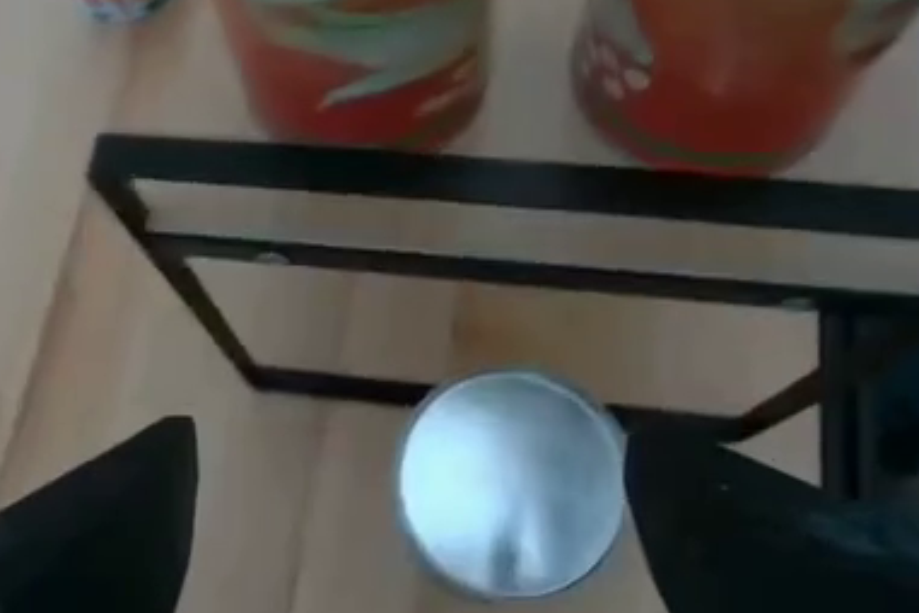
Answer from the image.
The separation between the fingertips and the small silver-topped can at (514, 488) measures 12.3 cm.
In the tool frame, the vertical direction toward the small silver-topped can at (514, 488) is down.
